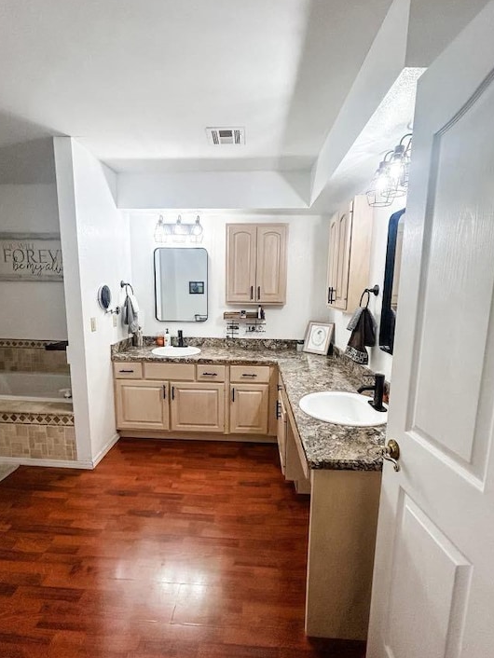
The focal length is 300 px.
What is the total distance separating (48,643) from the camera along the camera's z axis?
1162mm

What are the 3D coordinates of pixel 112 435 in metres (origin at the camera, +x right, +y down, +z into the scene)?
(-1.30, 1.03, 2.76)

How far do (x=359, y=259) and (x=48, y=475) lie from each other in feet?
9.40

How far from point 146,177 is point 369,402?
2669mm

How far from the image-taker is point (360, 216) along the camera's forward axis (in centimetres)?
199

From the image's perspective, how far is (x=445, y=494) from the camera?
0.76 metres

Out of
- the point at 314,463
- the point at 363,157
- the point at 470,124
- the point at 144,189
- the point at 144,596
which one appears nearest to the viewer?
the point at 470,124

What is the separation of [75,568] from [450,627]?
5.58ft

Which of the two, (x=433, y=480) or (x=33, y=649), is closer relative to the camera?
(x=433, y=480)

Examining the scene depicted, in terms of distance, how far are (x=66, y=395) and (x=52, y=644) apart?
1892 mm

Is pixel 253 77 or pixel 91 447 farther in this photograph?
pixel 91 447

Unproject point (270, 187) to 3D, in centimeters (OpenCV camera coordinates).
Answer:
(20, -125, 273)

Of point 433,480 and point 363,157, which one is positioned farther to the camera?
point 363,157

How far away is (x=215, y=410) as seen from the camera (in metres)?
2.80

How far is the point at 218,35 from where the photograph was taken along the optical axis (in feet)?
4.15

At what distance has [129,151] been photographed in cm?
236

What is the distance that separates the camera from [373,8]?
3.76ft

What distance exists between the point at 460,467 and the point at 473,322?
0.35 meters

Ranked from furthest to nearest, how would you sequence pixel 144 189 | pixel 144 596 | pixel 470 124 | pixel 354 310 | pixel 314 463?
pixel 144 189 > pixel 354 310 > pixel 144 596 > pixel 314 463 > pixel 470 124

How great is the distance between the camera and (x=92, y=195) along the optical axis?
7.85 feet

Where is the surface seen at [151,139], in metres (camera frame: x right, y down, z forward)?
(-0.69, -1.34, 2.16)

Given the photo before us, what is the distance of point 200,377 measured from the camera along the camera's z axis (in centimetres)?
277

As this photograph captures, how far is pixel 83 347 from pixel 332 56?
7.58ft
